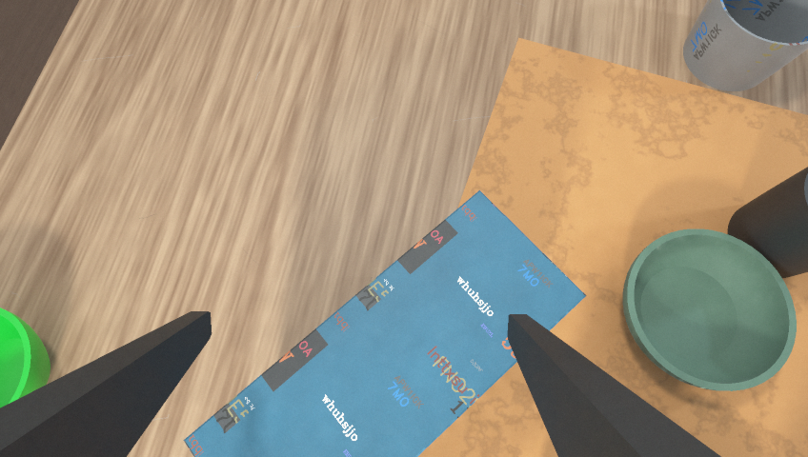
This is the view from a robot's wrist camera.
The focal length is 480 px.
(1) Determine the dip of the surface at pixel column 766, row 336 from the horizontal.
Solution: 60 deg.
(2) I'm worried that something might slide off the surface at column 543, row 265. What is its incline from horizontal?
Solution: 0 deg.
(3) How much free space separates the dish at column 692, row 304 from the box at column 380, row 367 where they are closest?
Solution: 2.2 in.
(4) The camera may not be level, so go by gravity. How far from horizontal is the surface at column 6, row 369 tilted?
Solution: 0 deg.
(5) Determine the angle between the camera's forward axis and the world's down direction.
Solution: 19 deg.
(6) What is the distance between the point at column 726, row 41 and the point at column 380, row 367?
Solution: 13.0 in.
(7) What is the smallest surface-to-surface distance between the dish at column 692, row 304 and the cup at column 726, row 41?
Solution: 5.1 in.
